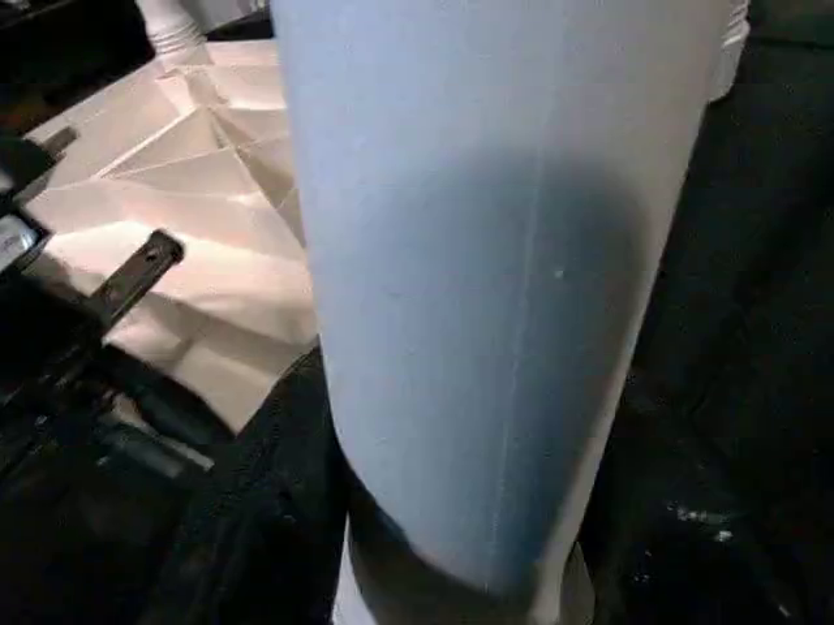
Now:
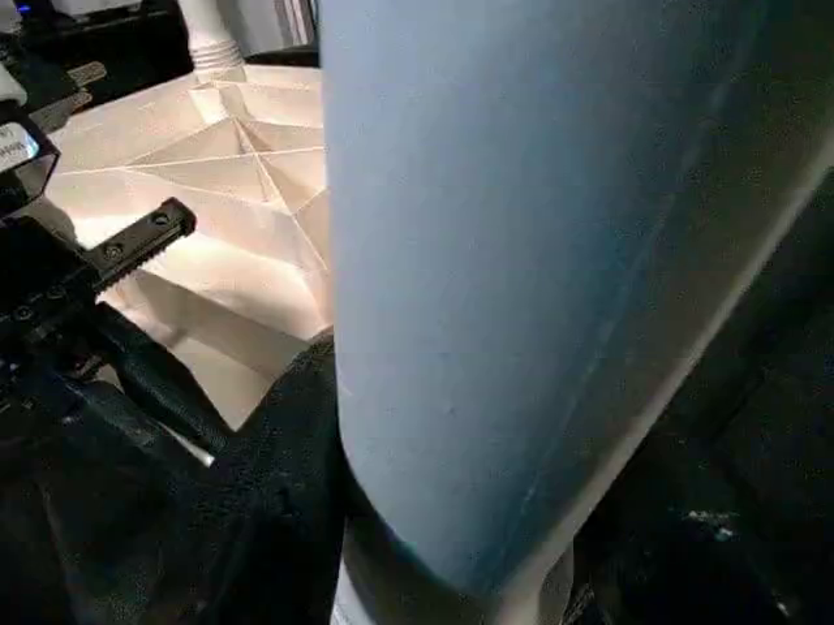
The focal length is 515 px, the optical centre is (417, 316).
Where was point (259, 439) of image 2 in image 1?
on the gripper
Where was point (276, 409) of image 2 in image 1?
on the gripper
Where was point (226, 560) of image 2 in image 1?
on the gripper
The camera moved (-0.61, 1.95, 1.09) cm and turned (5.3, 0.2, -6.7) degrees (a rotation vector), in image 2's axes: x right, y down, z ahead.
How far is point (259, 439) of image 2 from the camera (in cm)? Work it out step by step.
In image 1: it moves with the camera, so can't triangulate
Depth: about 6.9 cm
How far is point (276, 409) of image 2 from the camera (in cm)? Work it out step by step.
In image 1: it moves with the camera, so can't triangulate
Depth: about 7.4 cm
